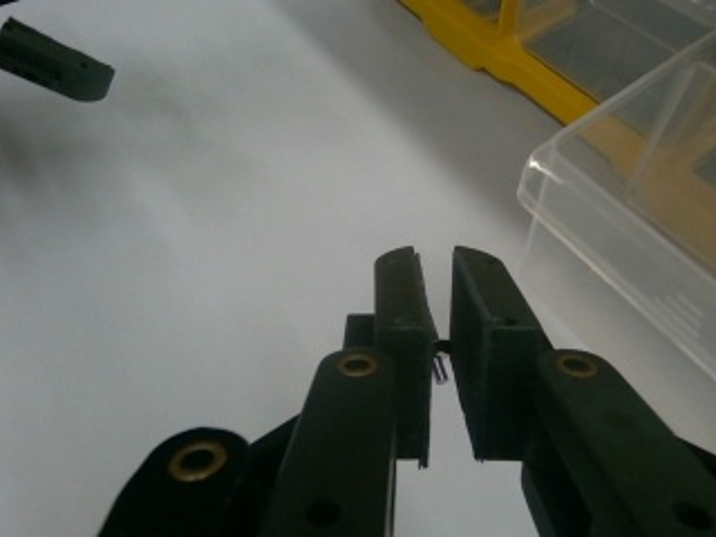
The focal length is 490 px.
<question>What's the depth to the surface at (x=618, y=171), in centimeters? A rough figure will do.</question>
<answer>Around 19 cm</answer>
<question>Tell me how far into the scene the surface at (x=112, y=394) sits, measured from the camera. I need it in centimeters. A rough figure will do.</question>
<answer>Around 22 cm</answer>
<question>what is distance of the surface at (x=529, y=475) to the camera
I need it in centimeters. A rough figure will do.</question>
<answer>Around 8 cm</answer>
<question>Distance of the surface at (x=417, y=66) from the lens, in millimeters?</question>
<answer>Around 316 mm</answer>
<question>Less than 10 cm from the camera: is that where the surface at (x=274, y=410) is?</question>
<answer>No</answer>
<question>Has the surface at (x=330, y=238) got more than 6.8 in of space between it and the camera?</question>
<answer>Yes</answer>
